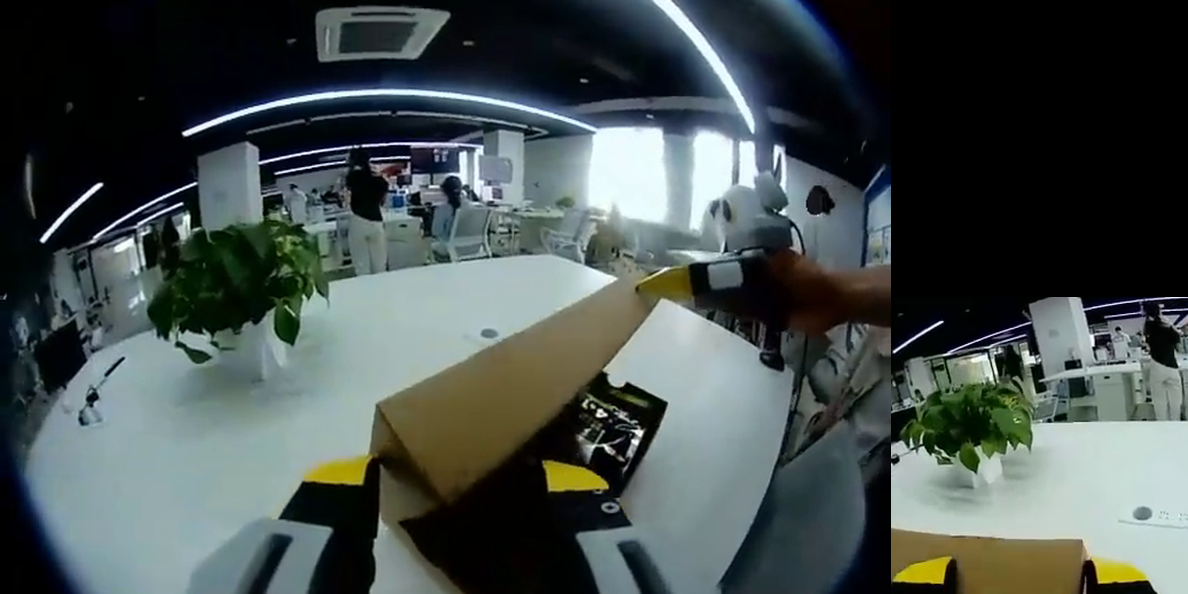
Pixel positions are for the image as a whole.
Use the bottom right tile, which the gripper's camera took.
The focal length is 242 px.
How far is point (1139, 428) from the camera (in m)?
0.818
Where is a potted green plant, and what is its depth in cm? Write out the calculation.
Location: (972, 432)
Endpoints: (940, 390), (1003, 453)
Apparent size = sqrt((1003 - 940)**2 + (453 - 390)**2) = 89 px
Physical size ~ 22.7 cm
Distance from the camera = focal length * physical size / apparent size = 242 * 22.7 / 89 = 61.7 cm
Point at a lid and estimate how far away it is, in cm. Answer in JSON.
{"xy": [997, 575], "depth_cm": 10.3}
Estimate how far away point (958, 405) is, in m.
0.541
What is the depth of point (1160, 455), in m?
0.596
